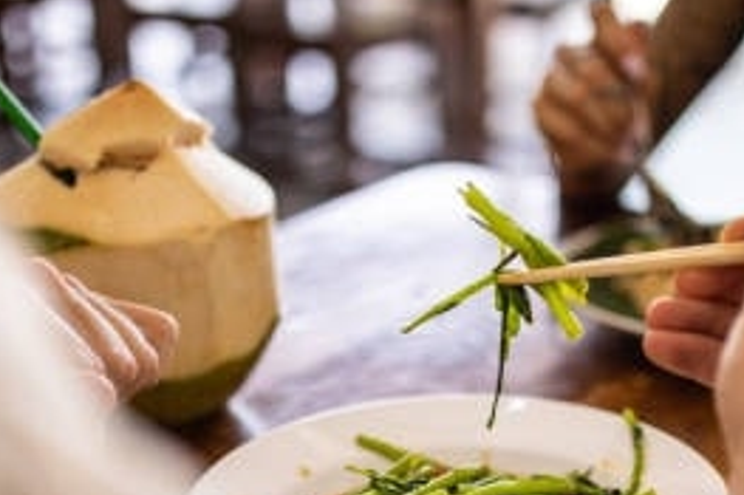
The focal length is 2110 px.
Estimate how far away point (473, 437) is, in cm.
92.5
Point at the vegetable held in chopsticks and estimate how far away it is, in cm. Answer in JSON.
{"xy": [510, 295], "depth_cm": 91.7}
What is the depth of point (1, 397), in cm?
47.9
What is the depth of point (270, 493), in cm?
87.5
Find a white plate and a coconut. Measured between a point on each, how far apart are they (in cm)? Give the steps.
White plate: pixel (459, 437), depth ≈ 92.4 cm
Coconut: pixel (157, 233), depth ≈ 92.4 cm
Offset across the image ≈ 15.9 cm
Depth offset = 92.4 - 92.4 = 0.0 cm
Distance = sqrt(offset across the image^2 + depth offset^2) = sqrt(15.9^2 + 0.0^2) = 15.9 cm
